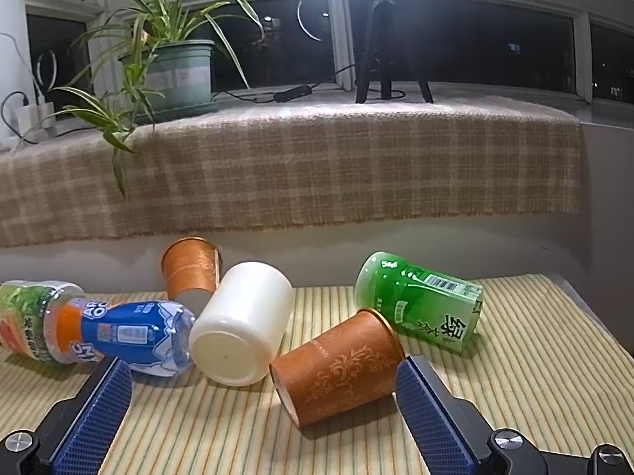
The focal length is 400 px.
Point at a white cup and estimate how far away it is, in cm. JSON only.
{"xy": [243, 331], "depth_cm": 29.6}
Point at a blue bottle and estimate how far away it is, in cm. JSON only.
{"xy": [117, 333], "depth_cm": 31.8}
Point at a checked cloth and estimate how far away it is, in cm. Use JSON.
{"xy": [271, 167], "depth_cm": 44.9}
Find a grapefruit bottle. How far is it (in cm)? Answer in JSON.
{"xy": [24, 314], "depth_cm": 32.4}
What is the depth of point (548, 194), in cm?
41.8
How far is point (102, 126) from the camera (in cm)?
40.1
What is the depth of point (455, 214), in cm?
45.2
